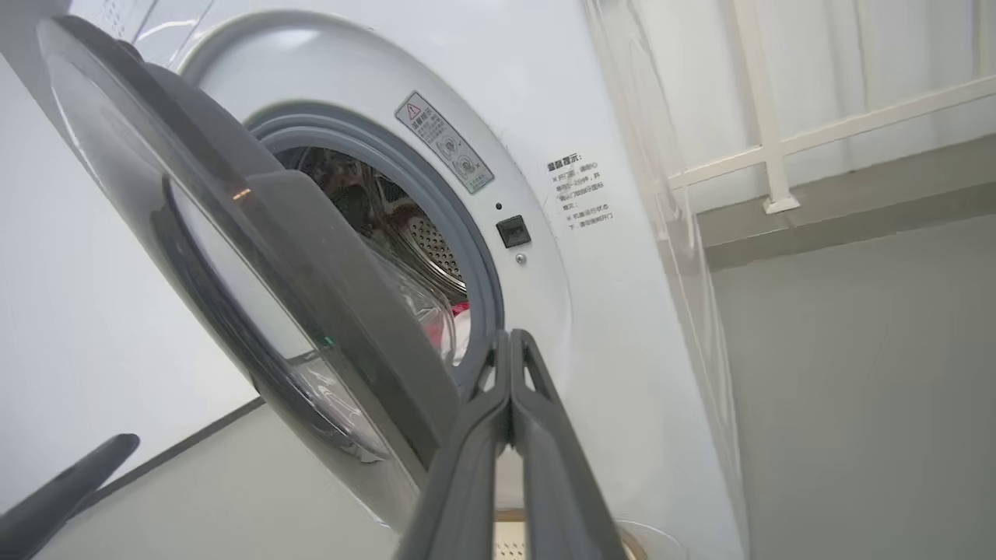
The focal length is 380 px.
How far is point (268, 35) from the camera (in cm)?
27.7
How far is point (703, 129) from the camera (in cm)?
92.0
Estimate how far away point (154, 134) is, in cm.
12.1
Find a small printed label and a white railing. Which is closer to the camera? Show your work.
Small printed label: at (426, 123), depth ≈ 27.1 cm
White railing: at (776, 146), depth ≈ 81.1 cm
Compare the depths: 27.1 < 81.1
Closer: small printed label
